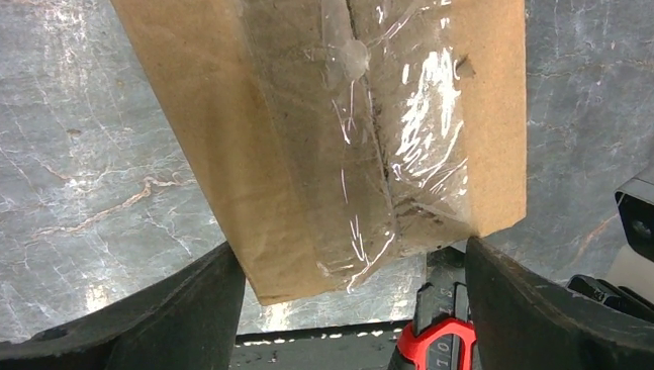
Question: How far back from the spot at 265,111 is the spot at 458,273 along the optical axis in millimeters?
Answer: Looks like 38 mm.

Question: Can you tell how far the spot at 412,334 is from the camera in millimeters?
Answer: Roughly 145 mm.

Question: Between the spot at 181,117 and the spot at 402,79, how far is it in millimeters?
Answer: They're about 52 mm apart.

